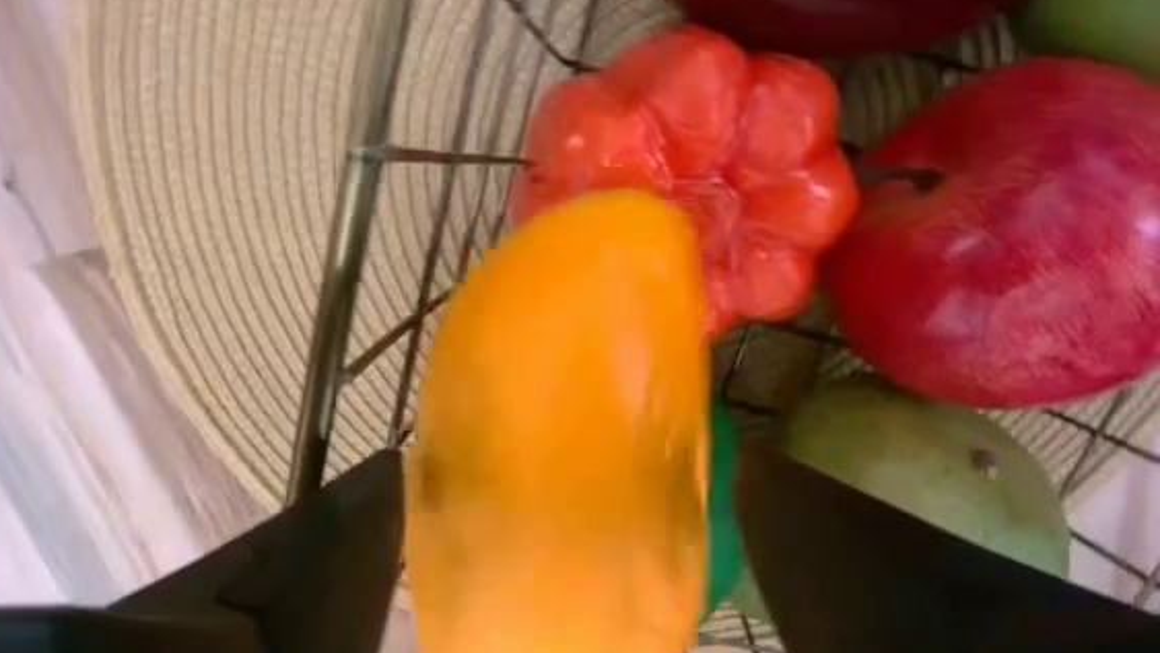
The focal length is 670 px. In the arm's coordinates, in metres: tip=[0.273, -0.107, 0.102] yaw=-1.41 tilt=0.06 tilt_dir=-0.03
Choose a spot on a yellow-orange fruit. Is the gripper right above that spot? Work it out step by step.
Yellow-orange fruit: pixel (551, 583)
Where the gripper would land: (568, 478)
Gap right in the image ≈ -0.003 m
Gap up in the image ≈ -0.017 m
Image right, in the arm's axes = (cos(yaw), sin(yaw)) = (cos(-1.41), sin(-1.41)) = (0.160, -0.987)
Image up, in the arm's axes = (-sin(yaw), cos(yaw)) = (0.987, 0.160)
Move = gap right · image right + gap up · image up = -0.003 · (0.160, -0.987) + (-0.017) · (0.987, 0.160) = (-0.017, 0.000) m
Goal = tip + move = (0.273, -0.107) + (-0.017, 0.000) = (0.256, -0.107) m
Length of the move = √((-0.017)² + 0.000²) = 0.017 m
Lined up (within 0.02 m)? 0.017 < 0.02, so yes
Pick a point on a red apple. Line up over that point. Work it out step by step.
Red apple: pixel (996, 233)
Where the gripper would land: (568, 478)
Gap right in the image ≈ 0.095 m
Gap up in the image ≈ 0.035 m
Image right, in the arm's axes = (cos(yaw), sin(yaw)) = (cos(-1.41), sin(-1.41)) = (0.160, -0.987)
Image up, in the arm's axes = (-sin(yaw), cos(yaw)) = (0.987, 0.160)
Move = gap right · image right + gap up · image up = 0.095 · (0.160, -0.987) + 0.035 · (0.987, 0.160) = (0.050, -0.088) m
Goal = tip + move = (0.273, -0.107) + (0.050, -0.088) = (0.323, -0.195) m
Length of the move = √(0.050² + (-0.088)²) = 0.101 m
Lined up before the move (within 0.02 m)? 0.101 ≥ 0.02, so no
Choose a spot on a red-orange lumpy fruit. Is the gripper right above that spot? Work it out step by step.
Red-orange lumpy fruit: pixel (707, 141)
Where the gripper would land: (568, 478)
Gap right in the image ≈ 0.034 m
Gap up in the image ≈ 0.054 m
Image right, in the arm's axes = (cos(yaw), sin(yaw)) = (cos(-1.41), sin(-1.41)) = (0.160, -0.987)
Image up, in the arm's axes = (-sin(yaw), cos(yaw)) = (0.987, 0.160)
Move = gap right · image right + gap up · image up = 0.034 · (0.160, -0.987) + 0.054 · (0.987, 0.160) = (0.059, -0.025) m
Goal = tip + move = (0.273, -0.107) + (0.059, -0.025) = (0.332, -0.132) m
Length of the move = √(0.059² + (-0.025)²) = 0.064 m
Lined up (within 0.02 m)? 0.064 ≥ 0.02, so no
